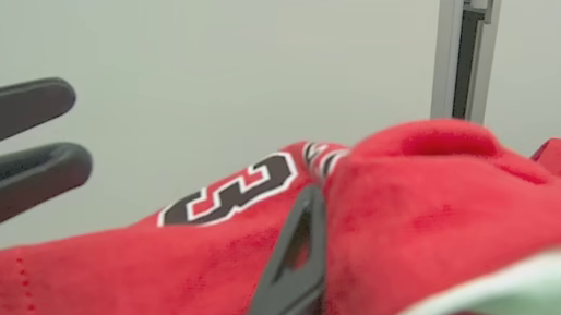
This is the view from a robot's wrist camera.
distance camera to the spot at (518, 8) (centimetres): 64.5
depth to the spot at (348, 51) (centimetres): 67.7
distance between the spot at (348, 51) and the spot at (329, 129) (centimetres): 10.7
